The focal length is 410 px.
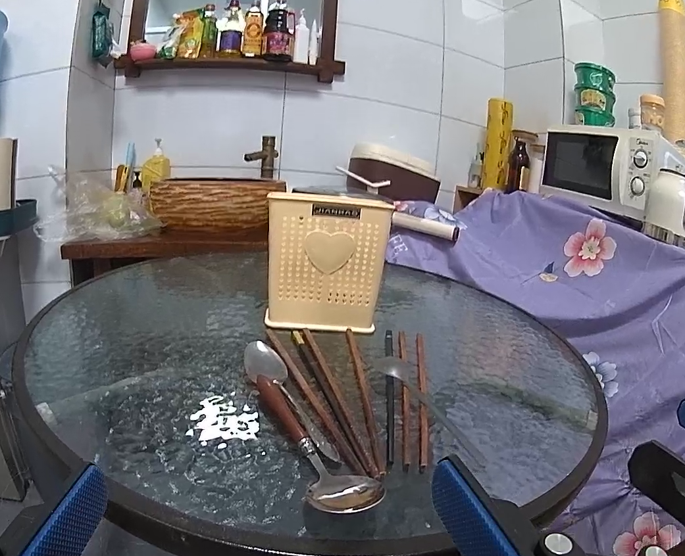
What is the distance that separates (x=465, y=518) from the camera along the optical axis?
0.271ft

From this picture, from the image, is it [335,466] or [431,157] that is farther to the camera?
[431,157]

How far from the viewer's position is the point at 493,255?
3.297 ft

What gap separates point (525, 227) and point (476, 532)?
1176mm

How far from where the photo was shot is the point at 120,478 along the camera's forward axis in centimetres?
20.3

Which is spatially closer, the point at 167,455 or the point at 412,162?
the point at 167,455

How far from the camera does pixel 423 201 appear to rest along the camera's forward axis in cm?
127.5

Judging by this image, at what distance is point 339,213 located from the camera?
443 millimetres

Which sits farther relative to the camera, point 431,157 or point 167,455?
point 431,157

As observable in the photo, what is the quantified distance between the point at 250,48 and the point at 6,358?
117.3cm

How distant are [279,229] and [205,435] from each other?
0.245m

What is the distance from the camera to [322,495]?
209mm

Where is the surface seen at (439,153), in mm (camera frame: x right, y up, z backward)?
(389, 491, -1501)

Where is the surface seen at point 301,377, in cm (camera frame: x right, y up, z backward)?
(-3.6, -8.8, -35.0)

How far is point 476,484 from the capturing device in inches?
3.48

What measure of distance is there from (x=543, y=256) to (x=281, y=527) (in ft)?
3.331

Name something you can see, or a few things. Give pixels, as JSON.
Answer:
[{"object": "glass table", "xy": [168, 324]}]

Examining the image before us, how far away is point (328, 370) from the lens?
37.3 cm
